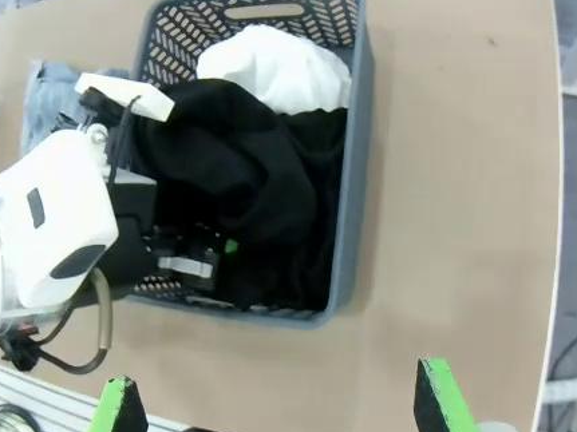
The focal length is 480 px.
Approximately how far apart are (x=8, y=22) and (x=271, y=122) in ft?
2.15

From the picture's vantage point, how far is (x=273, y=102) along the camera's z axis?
15.74 inches

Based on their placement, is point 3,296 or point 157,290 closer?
point 3,296

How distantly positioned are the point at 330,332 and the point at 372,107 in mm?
239

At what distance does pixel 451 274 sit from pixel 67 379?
1.648ft

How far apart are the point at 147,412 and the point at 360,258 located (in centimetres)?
31.6

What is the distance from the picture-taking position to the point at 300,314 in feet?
1.31

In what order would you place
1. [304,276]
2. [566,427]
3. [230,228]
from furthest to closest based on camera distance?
[566,427] > [304,276] > [230,228]

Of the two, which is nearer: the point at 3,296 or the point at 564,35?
the point at 3,296

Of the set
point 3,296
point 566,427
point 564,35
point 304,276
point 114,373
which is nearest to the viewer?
point 3,296

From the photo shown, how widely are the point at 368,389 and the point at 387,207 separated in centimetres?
18.6

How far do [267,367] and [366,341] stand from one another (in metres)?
0.11

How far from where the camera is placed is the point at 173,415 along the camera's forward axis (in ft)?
1.73

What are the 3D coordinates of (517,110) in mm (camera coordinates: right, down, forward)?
(234, -113, 457)

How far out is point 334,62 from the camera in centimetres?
42.6

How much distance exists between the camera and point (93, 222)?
0.21 metres

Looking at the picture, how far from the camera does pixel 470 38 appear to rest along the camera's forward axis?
482 millimetres

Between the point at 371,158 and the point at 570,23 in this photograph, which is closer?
the point at 371,158

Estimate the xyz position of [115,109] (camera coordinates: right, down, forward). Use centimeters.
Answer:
(-10.2, -6.4, 27.1)

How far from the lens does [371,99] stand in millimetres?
479

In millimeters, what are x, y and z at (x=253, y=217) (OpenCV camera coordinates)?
(-26, 1, 369)

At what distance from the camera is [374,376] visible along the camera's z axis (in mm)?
466

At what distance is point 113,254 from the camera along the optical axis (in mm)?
273
